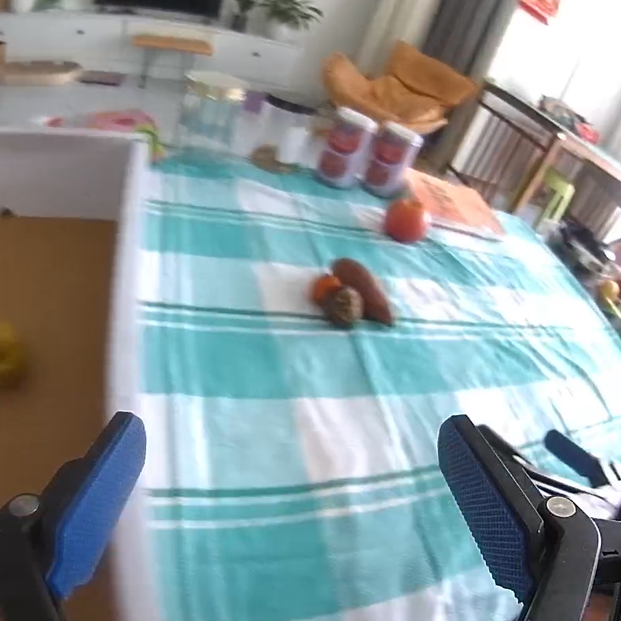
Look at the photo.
Would the yellow-green fruit at 1,355 need a longer hook than the small orange fruit at 324,287 to pull it in to the camera?
No
Which side of the small orange fruit at 324,287, left or right in the image, would need padding to protect it from a sideways knock against the orange book?
Right
Viewing this photo on a small screen that starts at the top and scrolls down, which of the orange book or the yellow-green fruit at 1,355 comes into view first?
The orange book
From the camera's viewpoint, would 'go left of the small orange fruit at 324,287' be a good hint for finding the yellow-green fruit at 1,355?
Yes
If a grasp were aimed at the exact centre of this view, on which side of the gripper would the red apple be, left or right?
Right
If you convert top-origin pixel y to y-up coordinates using y' = height - y, which has the smaller y', the yellow-green fruit at 1,355 or the red apple?
The yellow-green fruit
